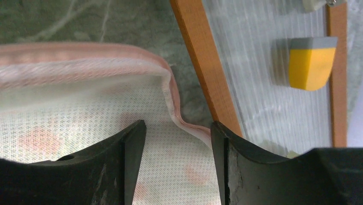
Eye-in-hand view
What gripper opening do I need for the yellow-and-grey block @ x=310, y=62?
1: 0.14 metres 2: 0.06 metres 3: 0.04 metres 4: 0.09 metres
3
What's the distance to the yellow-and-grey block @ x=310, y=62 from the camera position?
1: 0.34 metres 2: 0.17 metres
2
